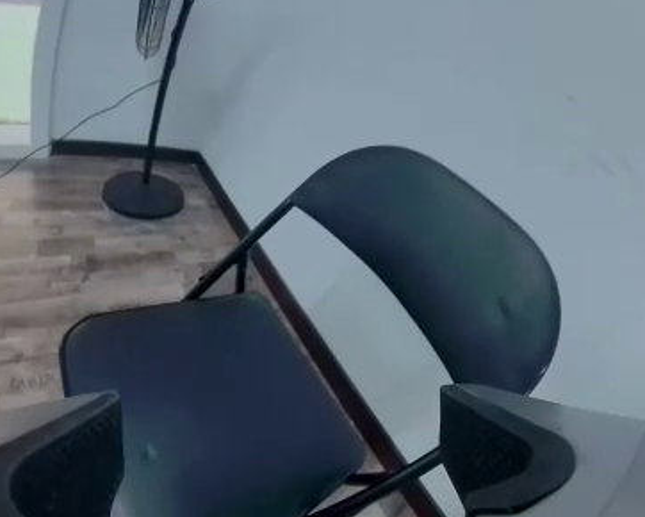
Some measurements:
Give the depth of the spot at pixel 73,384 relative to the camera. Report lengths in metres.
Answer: Approx. 0.235 metres.
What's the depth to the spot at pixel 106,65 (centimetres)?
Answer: Approx. 90.3 centimetres.
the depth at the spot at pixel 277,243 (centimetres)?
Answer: Approx. 110.9 centimetres.
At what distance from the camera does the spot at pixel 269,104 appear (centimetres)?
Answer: Approx. 107.4 centimetres.
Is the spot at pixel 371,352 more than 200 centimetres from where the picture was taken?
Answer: Nope.
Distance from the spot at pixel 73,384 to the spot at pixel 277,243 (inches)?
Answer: Approx. 35.8 inches.
